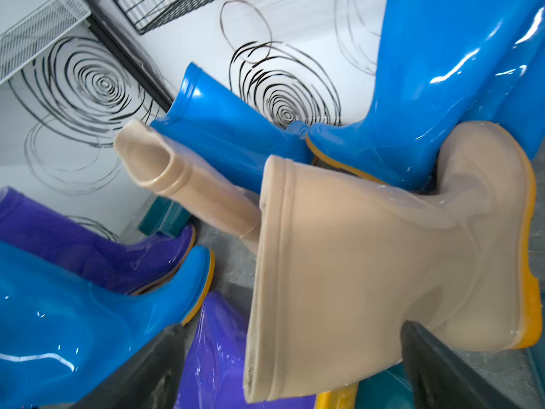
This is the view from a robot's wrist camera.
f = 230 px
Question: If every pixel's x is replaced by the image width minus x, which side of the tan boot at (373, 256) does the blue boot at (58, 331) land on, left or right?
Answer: right

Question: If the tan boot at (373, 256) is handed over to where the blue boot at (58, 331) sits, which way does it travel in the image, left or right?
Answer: left

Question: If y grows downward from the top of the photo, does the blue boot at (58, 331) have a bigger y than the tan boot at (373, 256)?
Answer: yes

